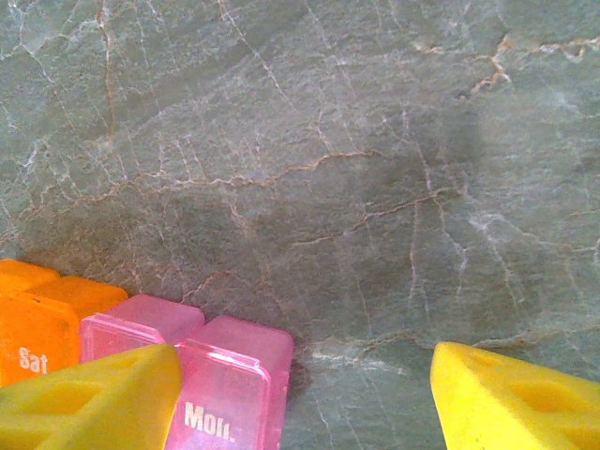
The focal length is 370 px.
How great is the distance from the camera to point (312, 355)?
107mm

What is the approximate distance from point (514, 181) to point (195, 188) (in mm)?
84

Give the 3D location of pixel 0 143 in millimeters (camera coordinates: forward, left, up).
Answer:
(127, 106, 27)

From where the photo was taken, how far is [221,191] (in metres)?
0.106

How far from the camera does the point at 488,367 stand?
76mm

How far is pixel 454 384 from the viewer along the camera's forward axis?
0.081m

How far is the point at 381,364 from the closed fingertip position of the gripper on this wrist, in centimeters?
2.3

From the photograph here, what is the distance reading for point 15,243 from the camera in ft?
0.436

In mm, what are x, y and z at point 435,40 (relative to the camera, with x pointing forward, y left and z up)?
(84, -30, 42)

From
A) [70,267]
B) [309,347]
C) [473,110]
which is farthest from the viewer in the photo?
[70,267]

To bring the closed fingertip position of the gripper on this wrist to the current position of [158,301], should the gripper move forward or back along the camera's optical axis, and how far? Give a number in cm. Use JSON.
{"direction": "forward", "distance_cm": 2.2}

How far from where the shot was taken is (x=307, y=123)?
9.6cm

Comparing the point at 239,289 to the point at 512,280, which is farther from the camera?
the point at 239,289

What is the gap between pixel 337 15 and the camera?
0.089 m

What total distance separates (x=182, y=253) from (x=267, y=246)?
2.9 centimetres

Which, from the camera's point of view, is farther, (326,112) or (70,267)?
(70,267)

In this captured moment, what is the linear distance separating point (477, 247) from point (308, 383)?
6.2 cm

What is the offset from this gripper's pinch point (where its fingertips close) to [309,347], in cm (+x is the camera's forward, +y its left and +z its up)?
(1.4, -0.1, -0.1)

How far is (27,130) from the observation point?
122mm

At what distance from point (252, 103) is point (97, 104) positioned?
0.052m

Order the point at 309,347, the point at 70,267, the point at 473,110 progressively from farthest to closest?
the point at 70,267 > the point at 309,347 > the point at 473,110

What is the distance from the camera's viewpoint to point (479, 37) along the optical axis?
82 millimetres

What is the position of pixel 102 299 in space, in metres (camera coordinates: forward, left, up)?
(0.112, 0.062, -0.024)

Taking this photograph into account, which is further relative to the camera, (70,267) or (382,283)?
(70,267)

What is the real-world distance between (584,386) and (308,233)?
2.63 inches

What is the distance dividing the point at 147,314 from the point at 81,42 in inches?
3.33

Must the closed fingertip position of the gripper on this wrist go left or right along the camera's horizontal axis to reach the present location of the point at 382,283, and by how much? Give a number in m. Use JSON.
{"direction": "right", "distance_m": 0.020}
